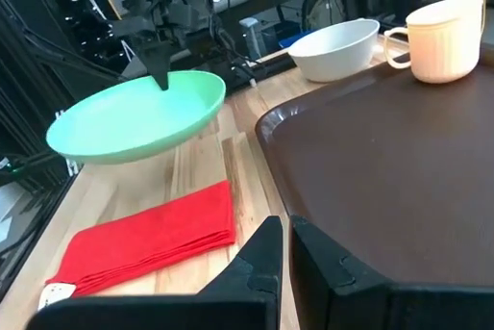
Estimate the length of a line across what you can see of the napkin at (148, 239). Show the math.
Actual size ≈ 22.4 cm
Opposite edges: (57, 272), (232, 210)
Size in pixels = √((232 - 57)² + (272 - 210)²) = 186 px
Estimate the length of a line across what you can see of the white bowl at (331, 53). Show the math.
Actual size ≈ 14.0 cm
Opposite edges: (297, 64), (376, 39)
Size in pixels = √((376 - 297)² + (64 - 39)²) = 83 px
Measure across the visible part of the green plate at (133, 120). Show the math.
Actual size ≈ 23.3 cm
Opposite edges: (49, 144), (224, 94)
Size in pixels = √((224 - 49)² + (144 - 94)²) = 182 px
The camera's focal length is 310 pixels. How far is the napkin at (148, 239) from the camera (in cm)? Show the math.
Distance = focal length · actual size / size in pixels = 310 · 22.4 / 186 = 37.3 cm
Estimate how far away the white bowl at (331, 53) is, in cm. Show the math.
Distance = focal length · actual size / size in pixels = 310 · 14.0 / 83 = 52.3 cm
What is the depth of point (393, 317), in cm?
3.8
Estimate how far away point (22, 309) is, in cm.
36.4
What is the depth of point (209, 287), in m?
0.060
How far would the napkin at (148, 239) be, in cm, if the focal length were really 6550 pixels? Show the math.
Distance = focal length · actual size / size in pixels = 6550 · 22.4 / 186 = 788.8 cm
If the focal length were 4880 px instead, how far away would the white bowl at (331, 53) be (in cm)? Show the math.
Distance = focal length · actual size / size in pixels = 4880 · 14.0 / 83 = 823.1 cm
